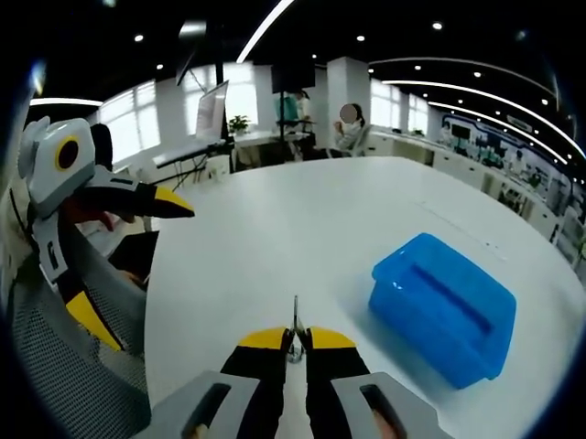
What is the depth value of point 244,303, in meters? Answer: 0.196
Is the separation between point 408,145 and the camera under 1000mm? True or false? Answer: False
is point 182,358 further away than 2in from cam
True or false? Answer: True
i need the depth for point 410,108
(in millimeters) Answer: 4126
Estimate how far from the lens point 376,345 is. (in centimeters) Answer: 14.8
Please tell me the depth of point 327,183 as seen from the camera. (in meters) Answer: 0.500
